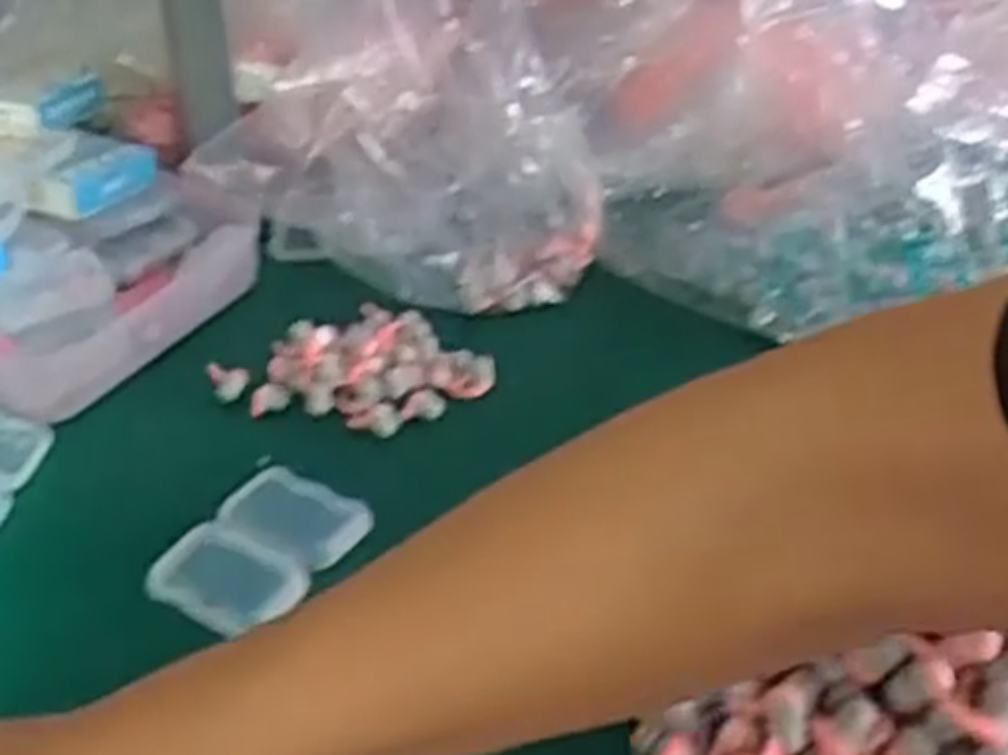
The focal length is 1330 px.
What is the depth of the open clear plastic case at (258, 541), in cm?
52.0
